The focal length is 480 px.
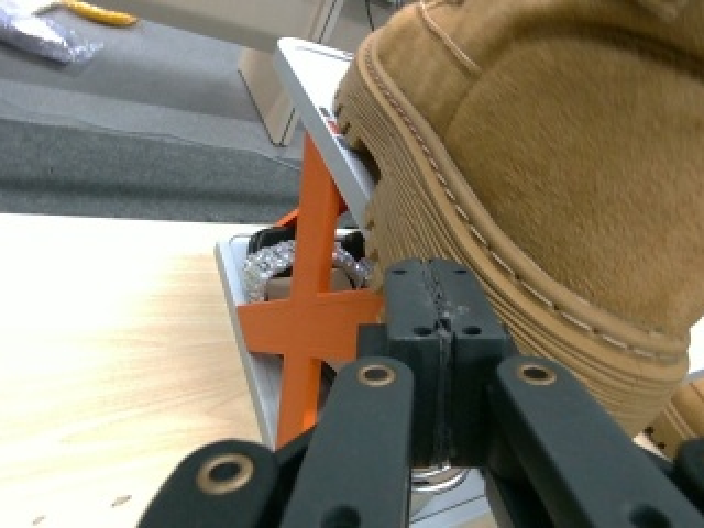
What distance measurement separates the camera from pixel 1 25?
1.516m

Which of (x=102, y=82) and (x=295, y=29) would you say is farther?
(x=102, y=82)

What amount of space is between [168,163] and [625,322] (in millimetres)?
1461

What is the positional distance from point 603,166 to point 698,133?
0.97 inches

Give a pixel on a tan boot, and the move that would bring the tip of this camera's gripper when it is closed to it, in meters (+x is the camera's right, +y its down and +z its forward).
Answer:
(601, 166), offset (0.055, -0.036, 0.021)

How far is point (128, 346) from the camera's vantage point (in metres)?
0.300

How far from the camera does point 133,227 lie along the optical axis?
0.369m

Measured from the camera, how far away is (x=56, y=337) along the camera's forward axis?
287 mm

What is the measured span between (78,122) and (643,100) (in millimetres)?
1571

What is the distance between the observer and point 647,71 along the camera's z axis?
123 mm

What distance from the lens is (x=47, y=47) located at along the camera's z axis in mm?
1545

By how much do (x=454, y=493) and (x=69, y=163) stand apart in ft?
4.319

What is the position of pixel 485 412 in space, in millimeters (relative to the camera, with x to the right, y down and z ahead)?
(23, 25, 80)

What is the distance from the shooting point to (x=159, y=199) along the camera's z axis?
131.6cm

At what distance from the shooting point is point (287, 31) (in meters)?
1.441

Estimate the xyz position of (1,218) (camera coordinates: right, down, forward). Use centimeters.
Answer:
(-23.0, -3.0, 33.0)

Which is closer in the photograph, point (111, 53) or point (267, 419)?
point (267, 419)
